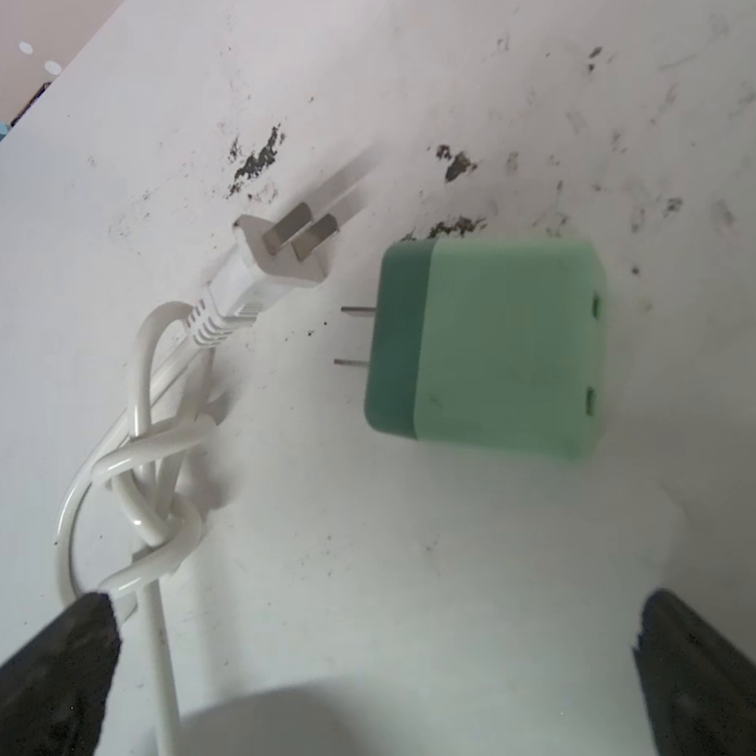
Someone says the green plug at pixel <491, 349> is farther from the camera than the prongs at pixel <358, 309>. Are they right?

no

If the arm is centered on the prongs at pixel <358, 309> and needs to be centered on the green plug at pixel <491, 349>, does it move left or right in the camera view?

right

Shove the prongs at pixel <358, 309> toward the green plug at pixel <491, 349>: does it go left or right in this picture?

right

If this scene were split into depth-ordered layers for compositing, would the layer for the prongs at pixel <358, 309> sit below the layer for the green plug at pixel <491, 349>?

yes

